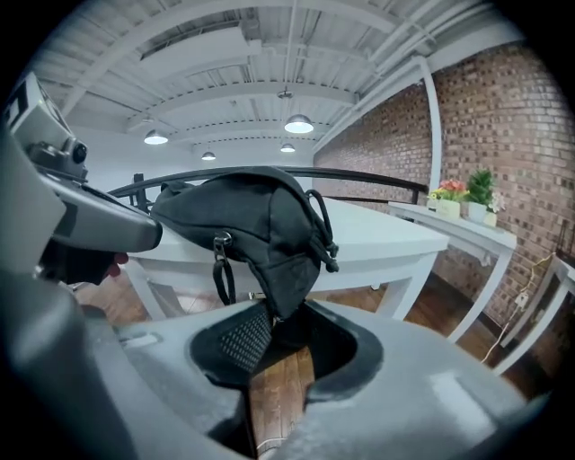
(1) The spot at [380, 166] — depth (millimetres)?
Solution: 1903 mm
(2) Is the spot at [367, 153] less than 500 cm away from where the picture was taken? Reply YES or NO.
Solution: YES
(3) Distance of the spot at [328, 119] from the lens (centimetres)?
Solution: 340.5 cm
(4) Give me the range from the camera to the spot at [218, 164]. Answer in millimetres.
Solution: 5287 mm
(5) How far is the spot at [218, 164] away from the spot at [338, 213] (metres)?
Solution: 6.589 m
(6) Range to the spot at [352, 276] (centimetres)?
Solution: 17.5 cm
